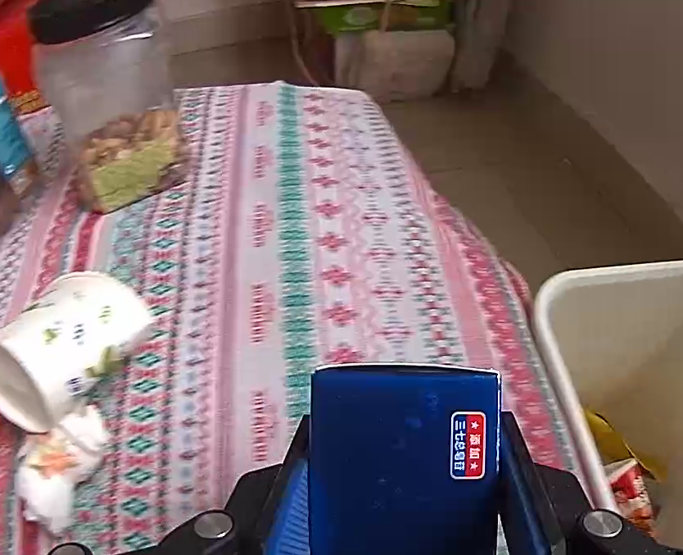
Query: Estimate the camera's range to the spot at pixel (358, 332).
A. 291 mm
B. 184 mm
Result: A
Query: If I drew a straight line from the spot at pixel (465, 75) to the spot at pixel (108, 391), how long would it be?
A. 878 mm
B. 424 mm
Result: A
Query: I'm trying to tell which is farther from the camera, the spot at pixel (465, 75) or the spot at pixel (38, 147).
A. the spot at pixel (38, 147)
B. the spot at pixel (465, 75)
Result: B
Query: Depth estimate for the spot at pixel (449, 265), please.
A. 1007 mm
B. 328 mm
C. 575 mm
D. 187 mm
Result: B
Query: Estimate depth: the spot at pixel (541, 327).
A. 76 mm
B. 289 mm
C. 148 mm
Result: B
